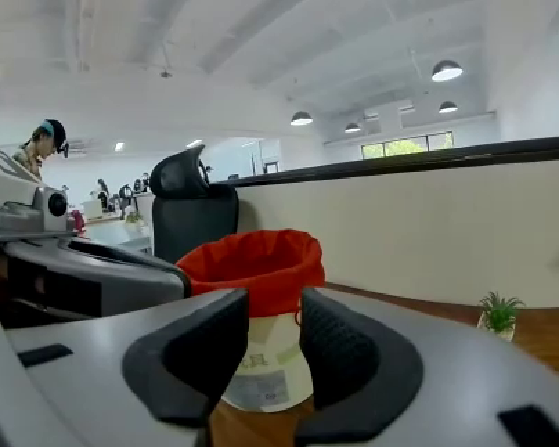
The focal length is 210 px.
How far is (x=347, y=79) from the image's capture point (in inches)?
159.18

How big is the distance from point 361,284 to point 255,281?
358 millimetres

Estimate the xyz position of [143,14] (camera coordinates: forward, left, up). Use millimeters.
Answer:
(1626, 1894, 2718)

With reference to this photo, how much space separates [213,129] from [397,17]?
427.5cm

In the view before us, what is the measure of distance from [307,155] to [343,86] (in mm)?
2096

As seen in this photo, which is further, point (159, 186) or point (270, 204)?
point (159, 186)

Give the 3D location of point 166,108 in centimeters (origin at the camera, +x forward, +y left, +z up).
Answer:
(355.7, 236.2, 229.1)

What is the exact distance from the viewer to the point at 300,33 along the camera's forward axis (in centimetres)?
272.7

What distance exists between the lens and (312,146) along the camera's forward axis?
562.0 centimetres

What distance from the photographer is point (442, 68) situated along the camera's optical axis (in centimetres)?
210.1

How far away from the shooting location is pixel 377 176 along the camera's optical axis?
380 mm

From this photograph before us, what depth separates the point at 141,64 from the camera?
2650mm

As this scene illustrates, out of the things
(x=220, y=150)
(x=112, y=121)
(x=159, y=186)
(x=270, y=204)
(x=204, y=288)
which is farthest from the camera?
(x=220, y=150)

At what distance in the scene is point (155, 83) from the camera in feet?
10.483

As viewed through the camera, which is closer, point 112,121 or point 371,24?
point 371,24

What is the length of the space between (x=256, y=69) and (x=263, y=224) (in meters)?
4.559

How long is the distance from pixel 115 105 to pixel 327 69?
4508 millimetres

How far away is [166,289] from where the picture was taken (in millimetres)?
106

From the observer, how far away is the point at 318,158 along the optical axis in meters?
5.653

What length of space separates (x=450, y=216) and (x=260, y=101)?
540.6 centimetres

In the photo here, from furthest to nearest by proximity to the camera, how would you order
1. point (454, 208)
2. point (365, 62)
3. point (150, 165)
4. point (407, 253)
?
point (150, 165), point (365, 62), point (407, 253), point (454, 208)

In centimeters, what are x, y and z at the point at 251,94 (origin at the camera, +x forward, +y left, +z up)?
(451.0, 71.7, 316.8)

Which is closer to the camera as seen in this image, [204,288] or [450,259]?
[204,288]
